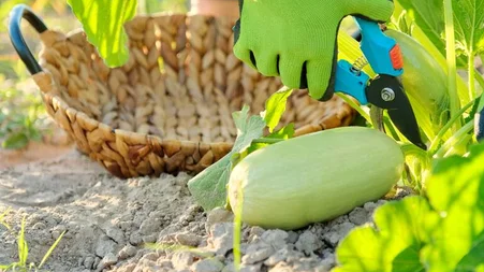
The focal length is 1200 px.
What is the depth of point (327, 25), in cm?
114.5
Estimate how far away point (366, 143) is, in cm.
112.6
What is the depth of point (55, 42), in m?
1.515
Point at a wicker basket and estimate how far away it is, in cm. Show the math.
Position in the image: (158, 92)
Edge pixels: (32, 76), (351, 118)
Size in pixels = √((351 - 32)² + (118 - 76)²) = 322 px
Real size ≈ 41.7 cm
Depth = focal length × real size / size in pixels = 1200 × 41.7 / 322 = 155.4 cm
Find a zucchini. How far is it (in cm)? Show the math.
Position in the image: (314, 176)
Edge pixels: (229, 200), (402, 155)
Size in pixels = √((402 - 229)² + (200 - 155)²) = 179 px
Real size ≈ 16.5 cm
Depth = focal length × real size / size in pixels = 1200 × 16.5 / 179 = 110.6 cm
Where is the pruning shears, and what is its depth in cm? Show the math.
Position in the image: (382, 80)
Edge pixels: (353, 16), (423, 148)
Size in pixels = √((423 - 353)² + (148 - 16)²) = 149 px
Real size ≈ 14.3 cm
Depth = focal length × real size / size in pixels = 1200 × 14.3 / 149 = 115.2 cm
